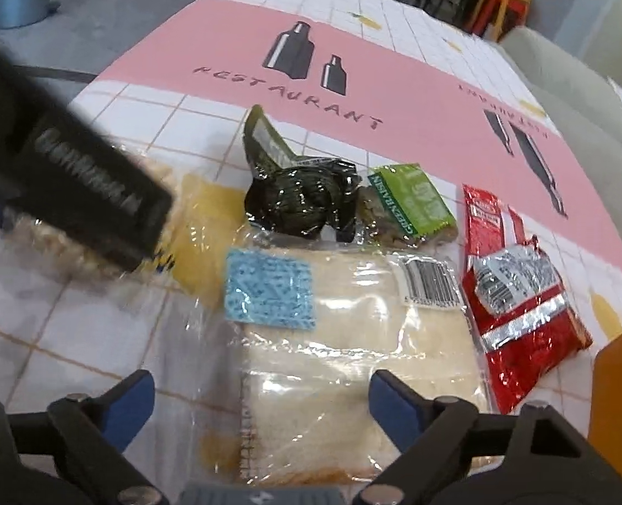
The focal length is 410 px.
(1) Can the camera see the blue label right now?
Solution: yes
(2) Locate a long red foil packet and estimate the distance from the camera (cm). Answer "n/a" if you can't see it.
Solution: (513, 293), 21.1 cm
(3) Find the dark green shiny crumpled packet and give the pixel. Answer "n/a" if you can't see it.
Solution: (299, 197)
